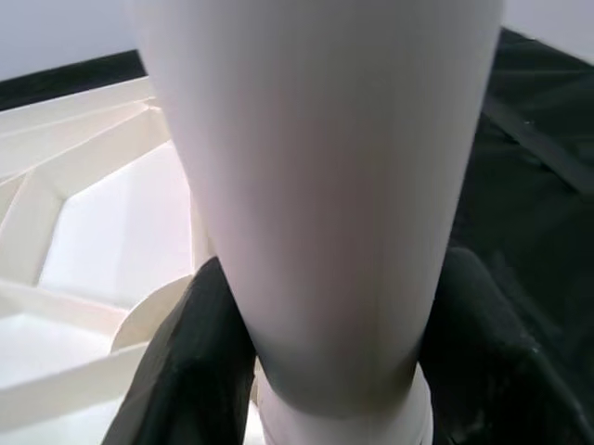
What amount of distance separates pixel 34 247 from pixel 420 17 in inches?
11.47

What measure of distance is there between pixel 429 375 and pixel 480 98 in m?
0.048

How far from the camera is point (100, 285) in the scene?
0.224 metres

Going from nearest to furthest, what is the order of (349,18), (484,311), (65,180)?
(349,18)
(484,311)
(65,180)

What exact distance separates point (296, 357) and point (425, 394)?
3.5 cm

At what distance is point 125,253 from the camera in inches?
9.63

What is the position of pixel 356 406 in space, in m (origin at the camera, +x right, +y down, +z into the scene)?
(0.011, 0.034, 0.068)

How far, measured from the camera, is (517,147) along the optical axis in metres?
0.307

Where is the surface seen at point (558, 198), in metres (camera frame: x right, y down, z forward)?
(0.179, -0.013, 0.256)

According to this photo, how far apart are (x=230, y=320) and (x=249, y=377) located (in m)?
0.012

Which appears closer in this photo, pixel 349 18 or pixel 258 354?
pixel 349 18

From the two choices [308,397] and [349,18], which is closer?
[349,18]

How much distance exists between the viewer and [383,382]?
0.215 ft

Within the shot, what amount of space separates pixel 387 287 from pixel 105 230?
25.9cm

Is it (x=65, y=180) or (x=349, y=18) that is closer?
(x=349, y=18)

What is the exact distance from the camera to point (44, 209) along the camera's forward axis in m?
0.280

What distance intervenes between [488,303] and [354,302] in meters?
0.025

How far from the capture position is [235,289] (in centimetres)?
6.0

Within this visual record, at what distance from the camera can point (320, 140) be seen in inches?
1.88

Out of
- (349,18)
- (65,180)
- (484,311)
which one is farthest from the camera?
(65,180)

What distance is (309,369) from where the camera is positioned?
6.3cm

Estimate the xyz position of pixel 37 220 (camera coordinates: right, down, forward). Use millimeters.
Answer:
(-188, 1, 272)

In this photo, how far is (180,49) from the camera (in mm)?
45
